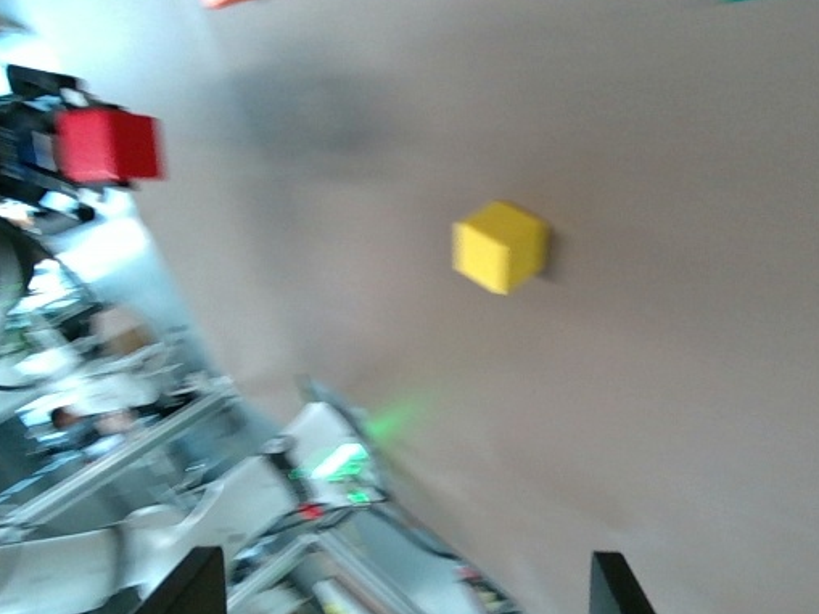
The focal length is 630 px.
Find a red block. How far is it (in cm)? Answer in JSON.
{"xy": [107, 143], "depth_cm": 46.5}
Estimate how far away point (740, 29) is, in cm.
31.6
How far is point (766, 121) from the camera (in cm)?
33.0
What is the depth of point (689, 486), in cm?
52.8
